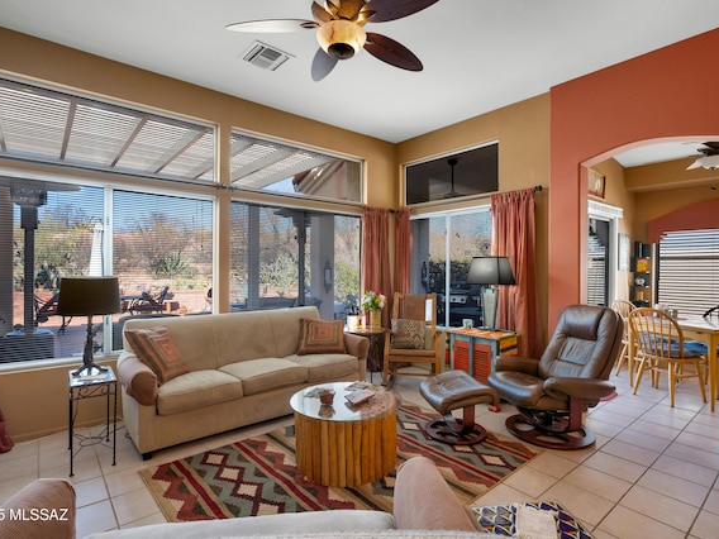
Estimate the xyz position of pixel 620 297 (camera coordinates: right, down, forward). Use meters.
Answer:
(4.16, 0.45, 6.09)

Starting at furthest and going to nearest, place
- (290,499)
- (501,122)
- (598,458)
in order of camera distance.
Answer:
(501,122) → (598,458) → (290,499)

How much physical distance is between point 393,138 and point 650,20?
130 inches

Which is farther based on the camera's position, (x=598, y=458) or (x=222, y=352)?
(x=222, y=352)

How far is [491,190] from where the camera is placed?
4.75m

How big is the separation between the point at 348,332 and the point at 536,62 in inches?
133

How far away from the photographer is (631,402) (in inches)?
158

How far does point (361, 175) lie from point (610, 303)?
14.3 ft

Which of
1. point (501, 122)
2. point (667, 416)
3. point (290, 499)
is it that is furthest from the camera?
point (501, 122)

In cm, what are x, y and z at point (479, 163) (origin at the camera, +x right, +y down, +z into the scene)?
(153, -135, 491)

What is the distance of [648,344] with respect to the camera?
13.7 ft

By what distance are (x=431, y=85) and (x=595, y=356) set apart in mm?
3001

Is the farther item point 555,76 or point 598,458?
point 555,76

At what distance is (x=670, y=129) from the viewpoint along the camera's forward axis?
10.5 feet

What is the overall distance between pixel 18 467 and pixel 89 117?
9.48 ft

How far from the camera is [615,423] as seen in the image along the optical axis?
137 inches

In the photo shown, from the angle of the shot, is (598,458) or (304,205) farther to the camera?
(304,205)

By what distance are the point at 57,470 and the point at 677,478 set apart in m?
4.22

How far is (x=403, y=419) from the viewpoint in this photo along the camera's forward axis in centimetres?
354

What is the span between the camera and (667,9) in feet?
9.02

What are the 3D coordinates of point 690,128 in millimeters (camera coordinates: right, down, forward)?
(2690, -1146, 3105)

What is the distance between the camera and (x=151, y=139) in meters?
3.91

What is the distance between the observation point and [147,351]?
3168 mm
